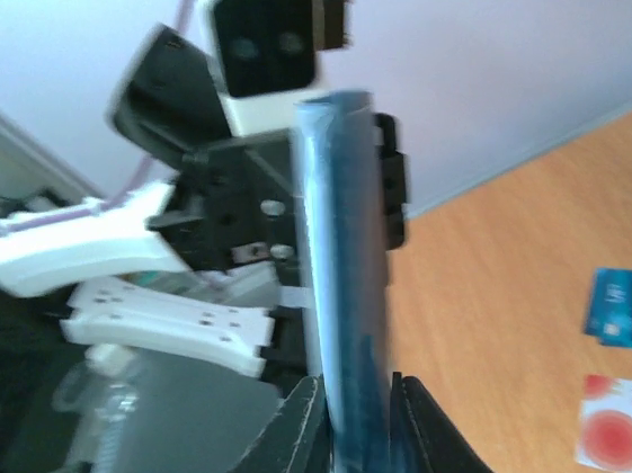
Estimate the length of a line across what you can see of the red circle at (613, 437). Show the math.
Actual size ≈ 5.0 cm
Opposite edges: (613, 411), (613, 470)
Apparent size = 470 - 411 = 59 px
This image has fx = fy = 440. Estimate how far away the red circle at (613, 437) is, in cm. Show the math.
Distance from the camera = focal length * actual size / apparent size = 440 * 5.0 / 59 = 37.3 cm
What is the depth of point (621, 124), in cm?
60.9
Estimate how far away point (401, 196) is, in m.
0.23
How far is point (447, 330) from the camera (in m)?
0.55
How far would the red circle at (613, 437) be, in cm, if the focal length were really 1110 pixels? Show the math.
Distance from the camera = focal length * actual size / apparent size = 1110 * 5.0 / 59 = 94.1 cm
